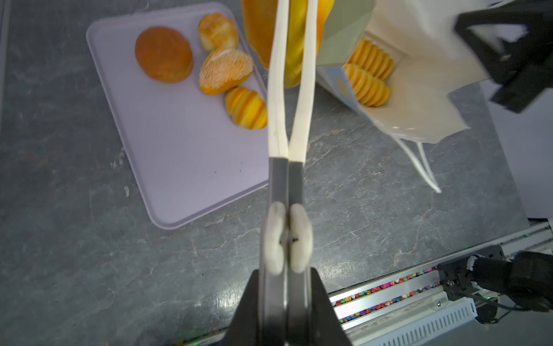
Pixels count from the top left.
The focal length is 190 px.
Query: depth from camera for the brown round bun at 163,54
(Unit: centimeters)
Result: 33.3 cm.
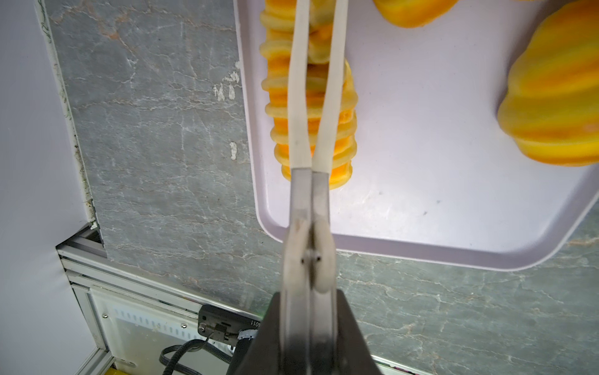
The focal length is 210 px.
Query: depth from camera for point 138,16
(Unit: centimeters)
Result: 16.1 cm.
